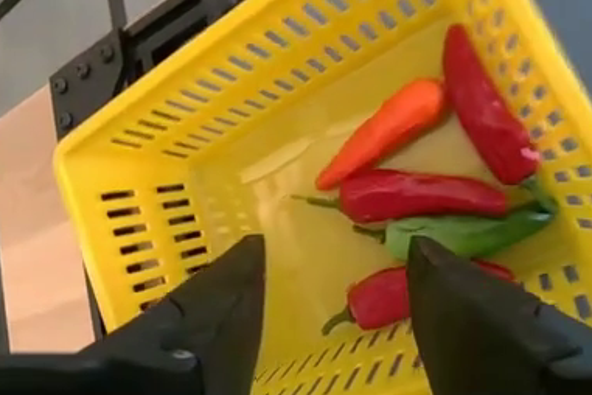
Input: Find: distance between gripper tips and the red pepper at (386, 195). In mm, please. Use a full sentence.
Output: The red pepper at (386, 195) is located 69 millimetres from the end effector's fingertips.
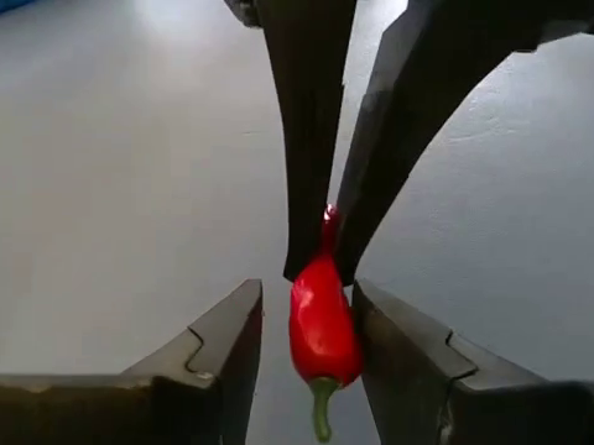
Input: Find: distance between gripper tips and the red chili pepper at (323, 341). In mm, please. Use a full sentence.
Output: The red chili pepper at (323, 341) is located 25 millimetres from the end effector's fingertips.
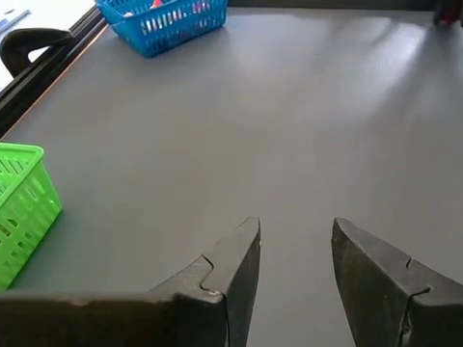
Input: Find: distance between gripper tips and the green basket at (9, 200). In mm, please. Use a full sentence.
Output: The green basket at (9, 200) is located 189 millimetres from the end effector's fingertips.
